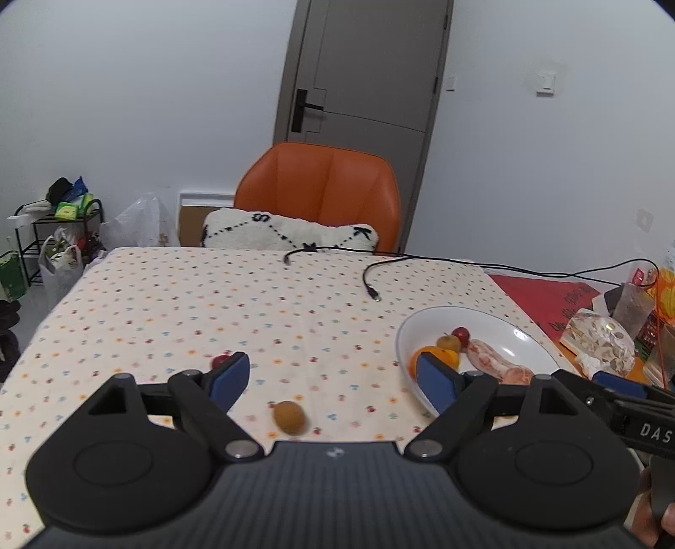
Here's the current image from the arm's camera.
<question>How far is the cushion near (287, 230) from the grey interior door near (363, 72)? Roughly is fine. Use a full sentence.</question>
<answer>As the crow flies, the cushion near (287, 230) to the grey interior door near (363, 72) is 116 cm.</answer>
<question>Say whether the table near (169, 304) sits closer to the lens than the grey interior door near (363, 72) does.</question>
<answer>Yes.</answer>
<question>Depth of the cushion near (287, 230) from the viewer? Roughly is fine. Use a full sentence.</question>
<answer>The cushion near (287, 230) has a depth from the camera of 80 cm.</answer>
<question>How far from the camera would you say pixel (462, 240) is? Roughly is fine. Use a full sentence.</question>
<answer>From where the picture was taken, pixel (462, 240) is about 137 cm away.</answer>
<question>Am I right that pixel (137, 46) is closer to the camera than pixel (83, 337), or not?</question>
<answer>No.</answer>
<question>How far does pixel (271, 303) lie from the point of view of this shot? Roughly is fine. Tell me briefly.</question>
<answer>Pixel (271, 303) appears at a camera distance of 39 cm.</answer>
